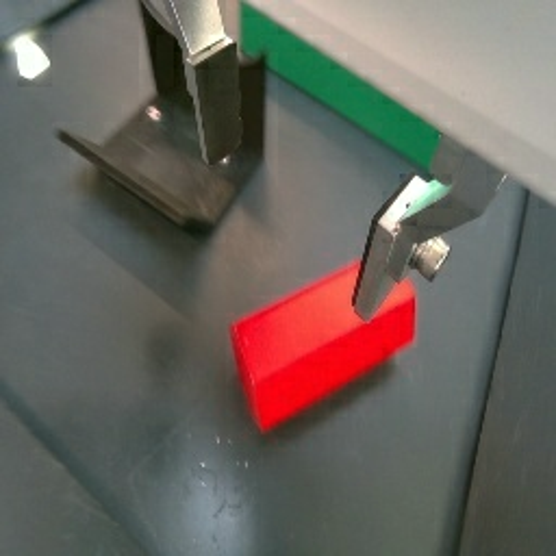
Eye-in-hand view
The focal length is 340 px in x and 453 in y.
Give the pixel coordinates of the prism. It may not be in the frame, in which case answer "absent". Answer: (322, 355)
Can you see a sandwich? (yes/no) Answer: no
What's the camera's distance to the surface at (268, 415)? [cm] Answer: I'd say 17.3 centimeters.
What's the range from the camera to the surface at (55, 455)? [cm] Answer: Close to 19.0 centimeters.
